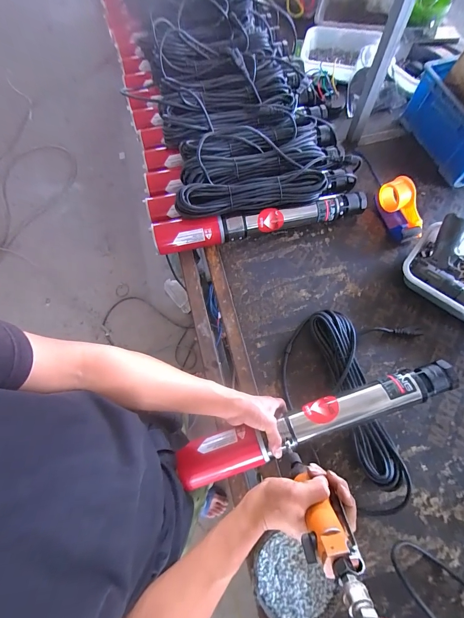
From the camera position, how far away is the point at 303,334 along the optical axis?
0.652m

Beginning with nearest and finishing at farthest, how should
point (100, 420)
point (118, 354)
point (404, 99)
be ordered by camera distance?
point (100, 420)
point (118, 354)
point (404, 99)

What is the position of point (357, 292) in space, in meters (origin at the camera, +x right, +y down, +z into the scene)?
(0.299, -0.039, 0.696)

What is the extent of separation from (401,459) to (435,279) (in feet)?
1.251

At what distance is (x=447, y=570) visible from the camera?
51.2cm

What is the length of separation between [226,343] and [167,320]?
0.406m

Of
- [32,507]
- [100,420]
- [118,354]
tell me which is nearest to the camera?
[32,507]

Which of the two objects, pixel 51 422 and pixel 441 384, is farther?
pixel 441 384

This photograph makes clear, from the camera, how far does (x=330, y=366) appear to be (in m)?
0.617

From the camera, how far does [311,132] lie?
2.439 feet

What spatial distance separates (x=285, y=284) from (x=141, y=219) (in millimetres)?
1197

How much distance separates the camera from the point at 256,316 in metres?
0.682

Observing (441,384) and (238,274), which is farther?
(238,274)

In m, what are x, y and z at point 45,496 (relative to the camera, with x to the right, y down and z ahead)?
(-0.162, 0.164, 0.256)

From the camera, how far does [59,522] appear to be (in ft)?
0.843

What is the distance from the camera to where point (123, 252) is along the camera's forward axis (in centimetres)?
163.9

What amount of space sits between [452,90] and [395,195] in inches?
12.59

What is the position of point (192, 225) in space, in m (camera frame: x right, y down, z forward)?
(-0.091, -0.193, 0.680)

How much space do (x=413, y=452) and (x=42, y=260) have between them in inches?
77.06

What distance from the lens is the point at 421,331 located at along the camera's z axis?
0.645 metres

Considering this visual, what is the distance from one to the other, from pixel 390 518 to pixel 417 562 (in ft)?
0.241

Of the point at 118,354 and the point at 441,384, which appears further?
the point at 441,384

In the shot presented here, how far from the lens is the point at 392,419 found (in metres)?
0.592
